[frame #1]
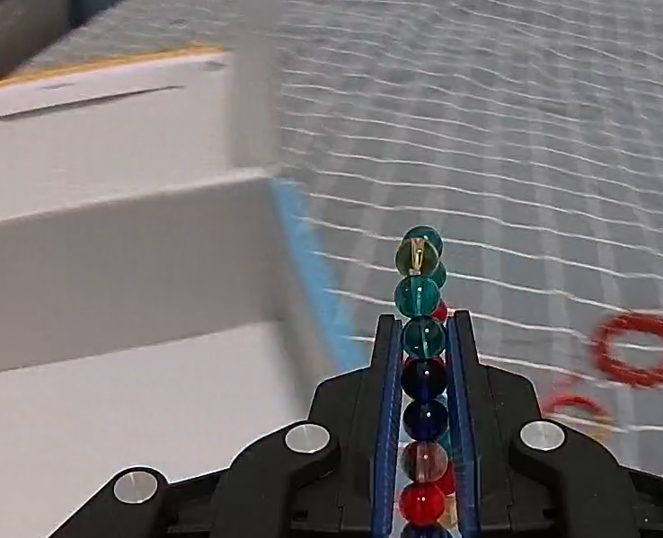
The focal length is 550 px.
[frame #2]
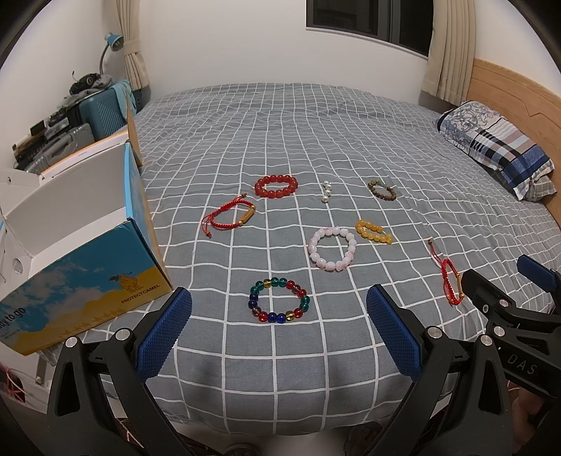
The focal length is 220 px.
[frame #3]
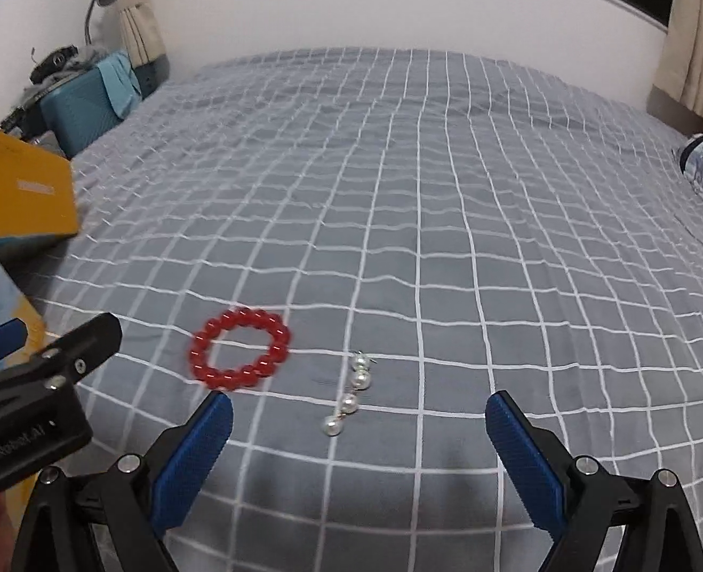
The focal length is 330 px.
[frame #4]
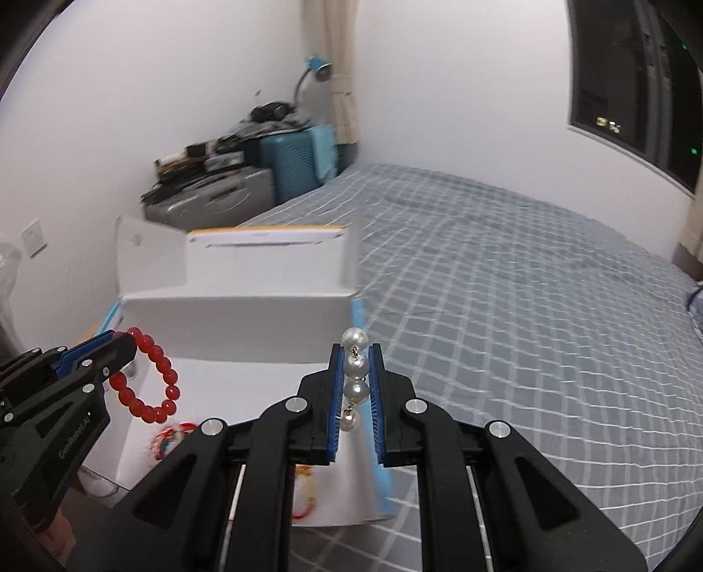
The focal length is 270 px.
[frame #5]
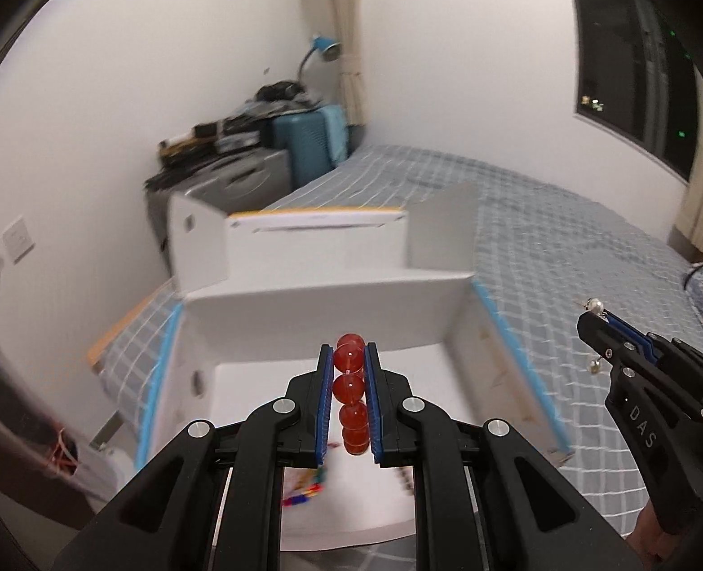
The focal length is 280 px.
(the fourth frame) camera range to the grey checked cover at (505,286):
563 millimeters
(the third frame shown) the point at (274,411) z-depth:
188 millimeters
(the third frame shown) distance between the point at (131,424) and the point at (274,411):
109 millimeters
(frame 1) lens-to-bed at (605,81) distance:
681 millimeters
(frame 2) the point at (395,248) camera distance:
284 millimeters
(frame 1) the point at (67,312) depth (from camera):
315 millimeters
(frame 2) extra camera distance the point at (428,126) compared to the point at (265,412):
679 millimeters
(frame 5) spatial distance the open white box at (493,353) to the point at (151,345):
459 millimeters
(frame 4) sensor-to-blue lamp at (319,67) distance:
892 millimeters
